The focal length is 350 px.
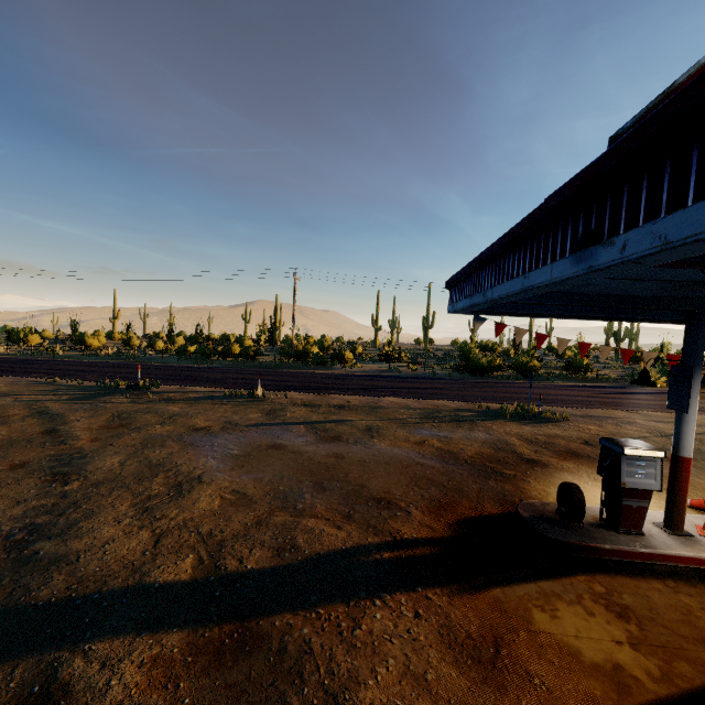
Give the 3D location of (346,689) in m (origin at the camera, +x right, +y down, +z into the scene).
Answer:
(-0.06, 3.24, 3.40)

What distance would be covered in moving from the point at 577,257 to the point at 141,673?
558 centimetres

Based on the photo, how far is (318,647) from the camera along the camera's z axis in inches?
151

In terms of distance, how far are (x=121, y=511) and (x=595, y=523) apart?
861 cm

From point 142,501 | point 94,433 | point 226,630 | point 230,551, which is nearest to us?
point 226,630

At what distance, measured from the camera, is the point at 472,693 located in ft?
11.4

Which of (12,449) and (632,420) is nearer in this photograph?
(12,449)

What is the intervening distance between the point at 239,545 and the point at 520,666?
157 inches

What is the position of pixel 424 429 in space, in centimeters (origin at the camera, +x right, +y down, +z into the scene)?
(254, 269, 1239)

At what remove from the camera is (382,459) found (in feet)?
31.1

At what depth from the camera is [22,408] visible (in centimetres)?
1335

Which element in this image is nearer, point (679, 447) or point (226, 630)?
point (226, 630)

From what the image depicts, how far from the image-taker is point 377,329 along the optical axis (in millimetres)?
60500

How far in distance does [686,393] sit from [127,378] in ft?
76.3

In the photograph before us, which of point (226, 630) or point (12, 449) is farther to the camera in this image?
point (12, 449)

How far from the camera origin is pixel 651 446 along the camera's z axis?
19.9 ft

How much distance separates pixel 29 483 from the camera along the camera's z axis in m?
7.43

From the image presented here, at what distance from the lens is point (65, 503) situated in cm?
663

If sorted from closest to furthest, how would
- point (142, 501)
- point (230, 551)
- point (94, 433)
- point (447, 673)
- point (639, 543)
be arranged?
point (447, 673)
point (230, 551)
point (639, 543)
point (142, 501)
point (94, 433)

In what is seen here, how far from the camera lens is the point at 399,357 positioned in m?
36.1

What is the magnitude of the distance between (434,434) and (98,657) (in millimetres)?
9826

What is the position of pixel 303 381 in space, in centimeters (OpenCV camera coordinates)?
(-295, 176, 2122)

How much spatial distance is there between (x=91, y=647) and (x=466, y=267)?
7335mm
